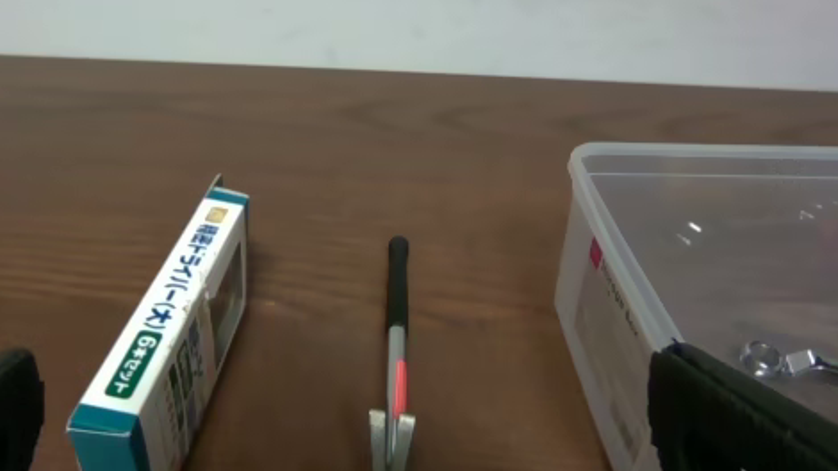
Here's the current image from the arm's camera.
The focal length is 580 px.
The straight-line distance between the gripper tips and the blue-and-white box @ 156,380 is 134 millimeters.
The fingertips would draw level with the container @ 739,243 after a forward move of 203 millimeters.
Compared with the jaws, the container @ 739,243 is off to the right.
